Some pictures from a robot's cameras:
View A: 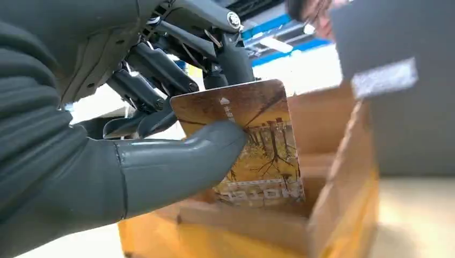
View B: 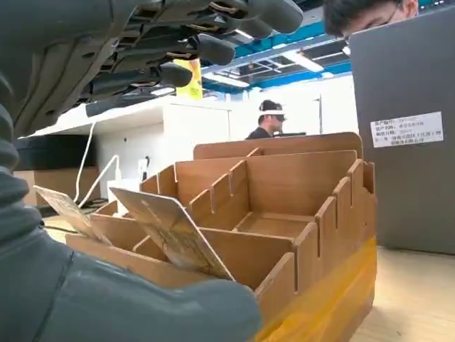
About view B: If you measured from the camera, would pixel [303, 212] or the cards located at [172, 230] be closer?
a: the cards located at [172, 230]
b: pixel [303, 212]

a

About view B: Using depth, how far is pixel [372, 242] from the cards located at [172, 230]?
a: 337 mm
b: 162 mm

b

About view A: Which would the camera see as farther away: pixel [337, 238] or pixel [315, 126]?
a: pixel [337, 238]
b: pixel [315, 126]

b

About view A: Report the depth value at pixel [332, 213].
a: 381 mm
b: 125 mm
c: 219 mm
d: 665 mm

b

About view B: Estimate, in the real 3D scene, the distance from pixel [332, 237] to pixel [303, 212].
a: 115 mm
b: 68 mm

b

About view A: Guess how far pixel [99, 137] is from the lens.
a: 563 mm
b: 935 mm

b

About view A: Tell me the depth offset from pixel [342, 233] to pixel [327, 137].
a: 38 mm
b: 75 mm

b

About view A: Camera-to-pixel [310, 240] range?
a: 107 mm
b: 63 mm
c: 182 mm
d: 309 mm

a

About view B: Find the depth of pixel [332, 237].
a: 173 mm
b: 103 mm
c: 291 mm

a

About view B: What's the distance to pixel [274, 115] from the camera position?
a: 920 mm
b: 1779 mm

b

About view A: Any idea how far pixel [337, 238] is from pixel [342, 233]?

10 mm

